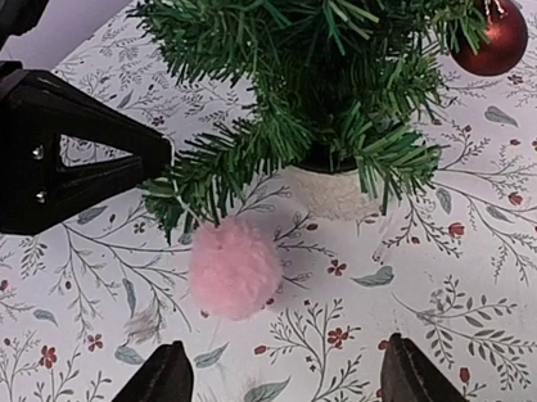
1. If the image were spun a whole turn in its own plane, would the red bauble lie to the left or right of the pink pompom?
right
2. Cutting away the image from the top down, is the pink pompom gone before the red bauble?
no
3. Which of the red bauble or the pink pompom sits with a smaller gap to the image's lower border?
the pink pompom
4. Suppose the picture is mirrored left-to-right. Is the pink pompom then to the right or left of the red bauble?
right
